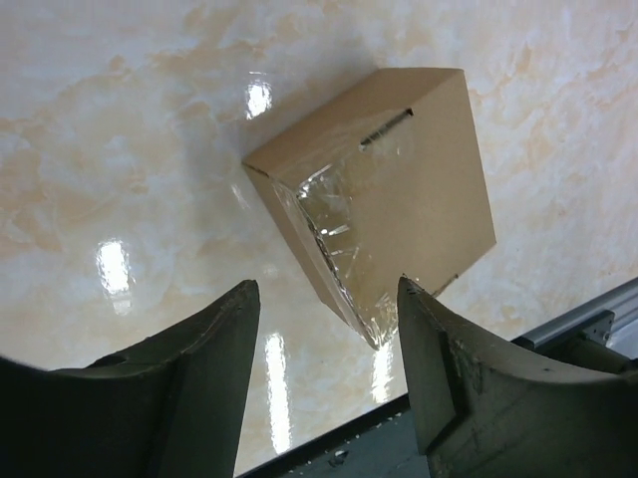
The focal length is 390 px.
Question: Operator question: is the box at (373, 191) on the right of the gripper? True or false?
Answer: True.

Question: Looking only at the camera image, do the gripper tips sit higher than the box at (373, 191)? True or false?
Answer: False.

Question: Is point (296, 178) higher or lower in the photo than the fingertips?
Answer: Higher.

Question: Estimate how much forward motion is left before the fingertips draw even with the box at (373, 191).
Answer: About 1.9 in.

